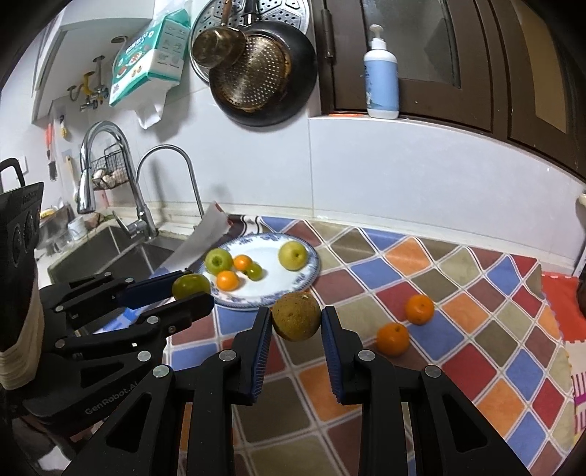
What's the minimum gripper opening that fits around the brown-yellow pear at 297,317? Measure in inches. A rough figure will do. about 1 in
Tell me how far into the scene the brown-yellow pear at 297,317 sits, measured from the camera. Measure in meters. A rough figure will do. about 0.11 m
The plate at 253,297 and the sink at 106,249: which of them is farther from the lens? the sink
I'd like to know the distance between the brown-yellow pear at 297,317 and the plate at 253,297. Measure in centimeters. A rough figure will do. about 24 cm
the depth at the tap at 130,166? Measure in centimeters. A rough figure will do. about 48 cm
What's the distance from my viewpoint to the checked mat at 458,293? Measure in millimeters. about 304 mm
